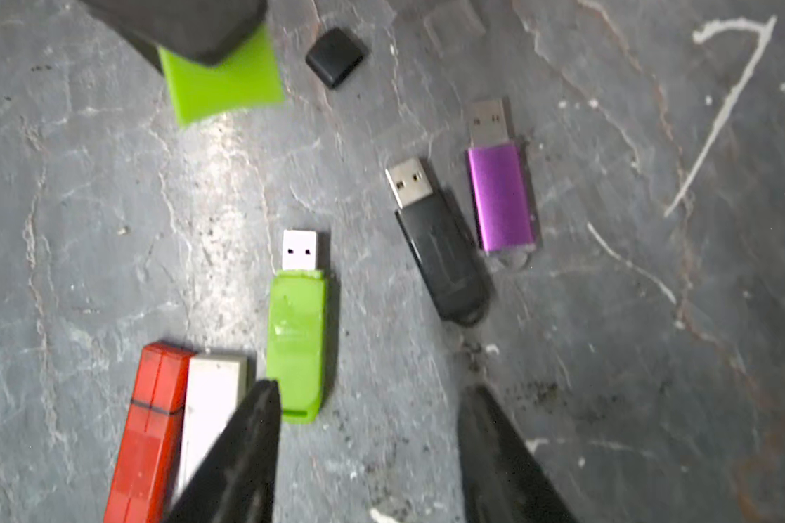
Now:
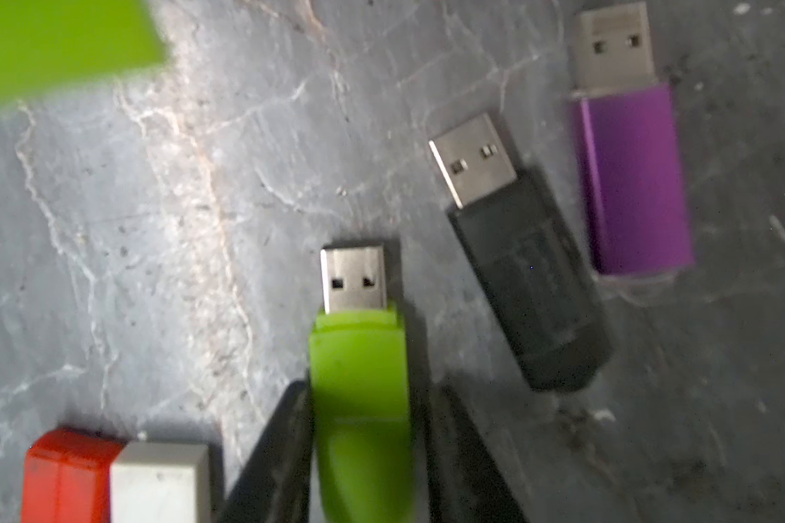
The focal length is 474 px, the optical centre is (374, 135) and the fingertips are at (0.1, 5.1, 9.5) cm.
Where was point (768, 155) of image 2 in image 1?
[583, 187]
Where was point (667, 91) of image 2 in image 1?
[516, 146]
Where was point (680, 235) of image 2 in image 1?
[525, 227]
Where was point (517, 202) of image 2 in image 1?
[432, 205]
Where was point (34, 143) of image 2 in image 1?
[168, 168]
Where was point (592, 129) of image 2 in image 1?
[474, 165]
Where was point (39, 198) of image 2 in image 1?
[167, 199]
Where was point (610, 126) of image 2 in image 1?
[483, 163]
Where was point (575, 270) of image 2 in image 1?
[468, 249]
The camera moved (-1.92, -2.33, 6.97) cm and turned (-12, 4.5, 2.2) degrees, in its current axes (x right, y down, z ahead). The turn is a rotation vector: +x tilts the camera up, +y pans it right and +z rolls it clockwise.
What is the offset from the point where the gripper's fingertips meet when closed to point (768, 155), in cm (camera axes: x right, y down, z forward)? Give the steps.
Match in image 1: (583, 187)
Lens distortion: small
Without the rotation = (583, 187) rotated by (12, -4.5, -2.2) degrees = (540, 80)
Shift in x = 540 - 768 = -228 px
Pixels from centre = 540 - 374 = 166 px
Depth = (focal length * move right - pixels from centre * move ahead) / shift = (474 * (-1.92) - 166 * 6.97) / (-228) = (-910.08 - 1157.02) / (-228) = -2067.1 / (-228) = 9.1 cm
Right of the camera = (x - centre x) * depth / focal length = (768 - 374) * 9.1 / 474 = 7.6 cm
Down from the camera = (y - centre y) * depth / focal length = (155 - 135) * 9.1 / 474 = 0.4 cm
From the fingertips = (right, down, depth) - fingertips = (7.6, 0.4, 9.1) - (0.1, 5.1, 9.5) = (7.5, -4.7, -0.4) cm
Would the fingertips close on that exact spot? no
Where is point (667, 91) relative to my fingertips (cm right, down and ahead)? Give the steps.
Match in image 1: (516, 146)
Lens distortion: small
Without the rotation = (516, 146) rotated by (12, -4.5, -2.2) degrees = (477, 42)
Shift in x = 477 - 667 = -190 px
Pixels from centre = 477 - 374 = 103 px
Depth = (focal length * move right - pixels from centre * move ahead) / shift = (474 * (-1.92) - 103 * 6.97) / (-190) = (-910.08 - 717.91) / (-190) = -1627.99 / (-190) = 8.6 cm
Right of the camera = (x - centre x) * depth / focal length = (667 - 374) * 8.6 / 474 = 5.3 cm
Down from the camera = (y - centre y) * depth / focal length = (91 - 135) * 8.6 / 474 = -0.8 cm
From the fingertips = (right, down, depth) - fingertips = (5.3, -0.8, 8.6) - (0.1, 5.1, 9.5) = (5.2, -5.9, -0.9) cm
Would the fingertips close on that exact spot? no
